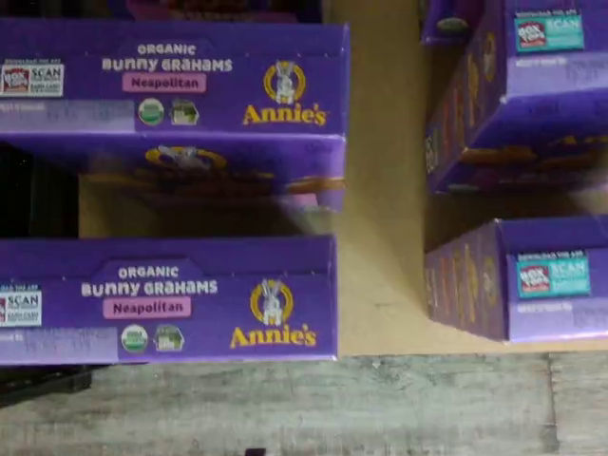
* **true distance point <124, 379> to point <527, 276>:** 377 mm
* **farther from lens, point <550, 130> or point <527, 276>:** point <550, 130>
* **point <417, 176> depth estimate:** 412 mm
* **depth reading for point <193, 200>:** 339 mm
* **point <124, 379> observed depth:** 481 mm
* **range to point <317, 399>:** 467 mm
* **camera-to-point <183, 286> distance:** 209 mm
